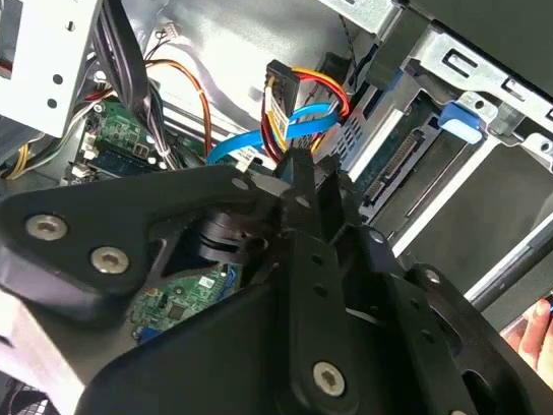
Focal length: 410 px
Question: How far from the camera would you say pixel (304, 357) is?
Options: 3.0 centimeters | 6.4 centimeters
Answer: 6.4 centimeters

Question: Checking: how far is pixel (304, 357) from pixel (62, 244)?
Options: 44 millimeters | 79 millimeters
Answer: 44 millimeters

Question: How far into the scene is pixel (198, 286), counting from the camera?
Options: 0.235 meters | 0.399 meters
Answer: 0.399 meters

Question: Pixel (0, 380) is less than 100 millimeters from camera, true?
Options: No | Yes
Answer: No

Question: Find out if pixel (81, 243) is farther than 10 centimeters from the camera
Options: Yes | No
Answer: No

